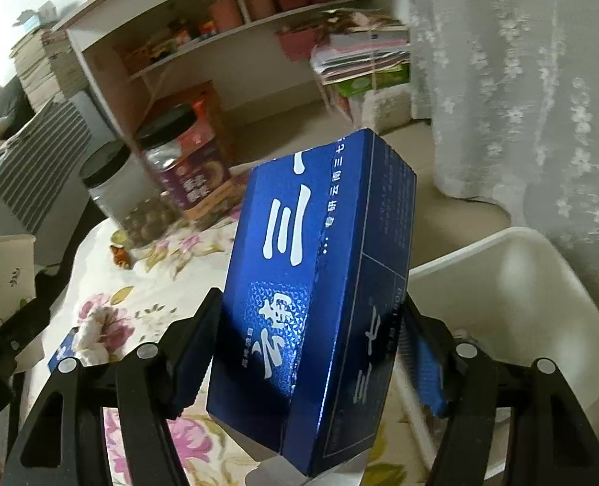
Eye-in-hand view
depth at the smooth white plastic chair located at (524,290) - 307 millimeters
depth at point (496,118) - 428 millimeters
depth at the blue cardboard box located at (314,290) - 87 millimeters
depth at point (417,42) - 651 millimeters
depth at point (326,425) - 73 millimeters
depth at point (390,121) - 872 millimeters
